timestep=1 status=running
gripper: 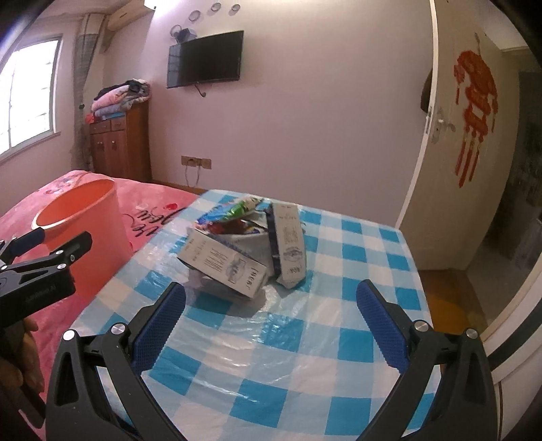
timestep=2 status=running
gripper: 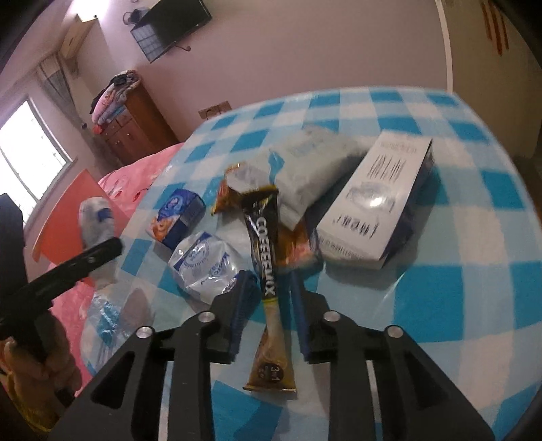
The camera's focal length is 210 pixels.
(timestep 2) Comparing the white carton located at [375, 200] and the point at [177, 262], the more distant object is the point at [177, 262].
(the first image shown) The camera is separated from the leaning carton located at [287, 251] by 0.344 m.
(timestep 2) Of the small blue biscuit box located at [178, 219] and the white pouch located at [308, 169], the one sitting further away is the small blue biscuit box.
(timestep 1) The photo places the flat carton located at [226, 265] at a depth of 0.305 m.
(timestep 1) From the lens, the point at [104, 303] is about 0.251 m away.
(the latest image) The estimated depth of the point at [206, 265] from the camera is 0.168 m.
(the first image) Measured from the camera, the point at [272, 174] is 1.629 m away.
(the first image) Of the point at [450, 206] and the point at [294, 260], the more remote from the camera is the point at [450, 206].
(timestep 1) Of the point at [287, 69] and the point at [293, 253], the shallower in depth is the point at [293, 253].
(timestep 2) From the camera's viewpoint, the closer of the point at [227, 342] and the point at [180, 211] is the point at [227, 342].
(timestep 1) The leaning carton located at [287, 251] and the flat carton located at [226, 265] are 0.102 m apart.
